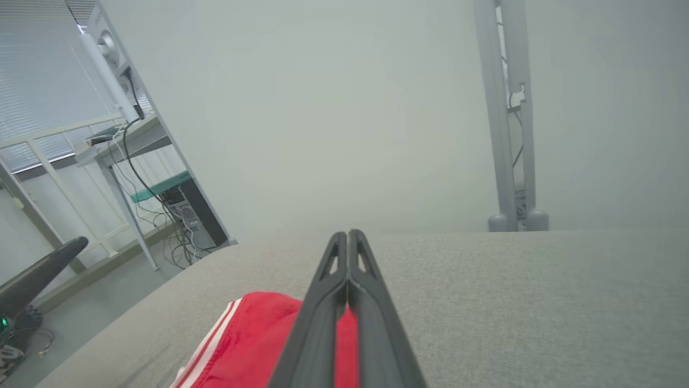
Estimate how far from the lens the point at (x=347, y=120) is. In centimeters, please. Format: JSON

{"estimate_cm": 65.4}

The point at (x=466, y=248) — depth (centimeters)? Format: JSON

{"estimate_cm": 33.4}

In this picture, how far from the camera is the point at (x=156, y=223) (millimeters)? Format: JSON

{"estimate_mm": 2108}

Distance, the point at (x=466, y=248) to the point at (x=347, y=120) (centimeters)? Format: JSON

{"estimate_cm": 44.6}

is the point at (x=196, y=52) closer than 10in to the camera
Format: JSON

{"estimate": false}

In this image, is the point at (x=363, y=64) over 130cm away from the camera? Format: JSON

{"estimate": false}

